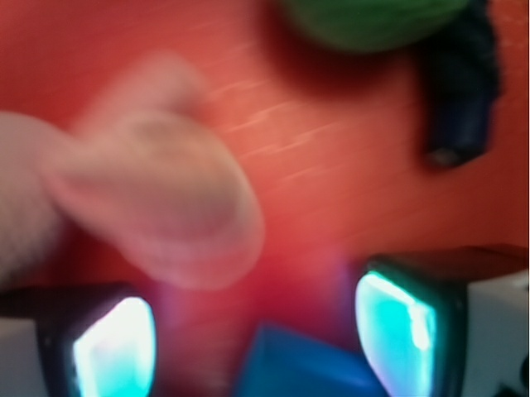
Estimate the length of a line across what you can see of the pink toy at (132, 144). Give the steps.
Physical size ≈ 4.8 cm
Opposite edges: (132, 69), (132, 263)
Apparent size = 263 - 69 = 194 px
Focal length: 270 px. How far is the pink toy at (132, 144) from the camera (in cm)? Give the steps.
Distance = focal length × physical size / apparent size = 270 × 4.8 / 194 = 6.7 cm
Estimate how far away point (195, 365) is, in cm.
6.8
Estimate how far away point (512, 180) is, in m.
0.07
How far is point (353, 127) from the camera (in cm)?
6.7
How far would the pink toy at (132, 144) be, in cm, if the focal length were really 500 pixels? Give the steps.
Distance = focal length × physical size / apparent size = 500 × 4.8 / 194 = 12.4 cm
